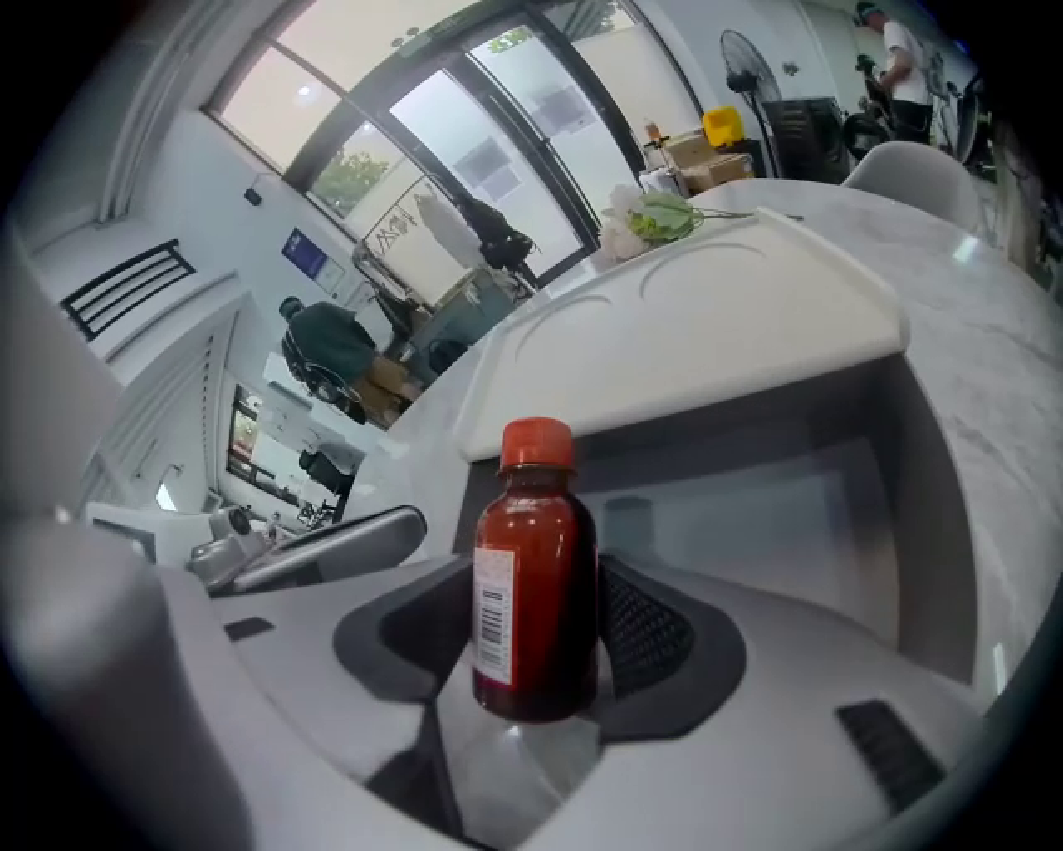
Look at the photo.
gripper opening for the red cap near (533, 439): 1.6 cm
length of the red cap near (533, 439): 2.5 cm
